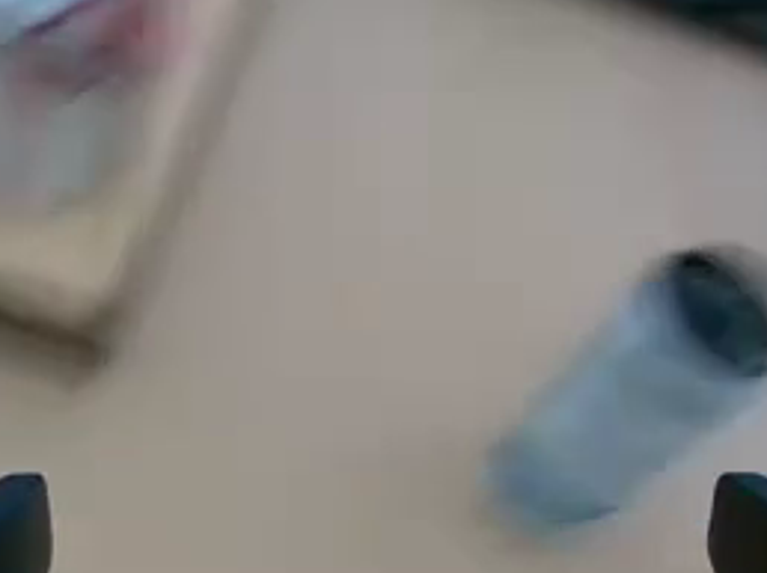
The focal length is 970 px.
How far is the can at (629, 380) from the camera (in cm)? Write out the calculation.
Physical size ≈ 5.0 cm
Edges: (593, 339), (688, 445)
Size in pixels = √((688 - 593)² + (445 - 339)²) = 142 px
Distance from the camera = focal length × physical size / size in pixels = 970 × 5.0 / 142 = 34.2 cm
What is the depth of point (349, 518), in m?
0.422
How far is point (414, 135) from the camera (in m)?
0.562
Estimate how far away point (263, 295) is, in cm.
47.6
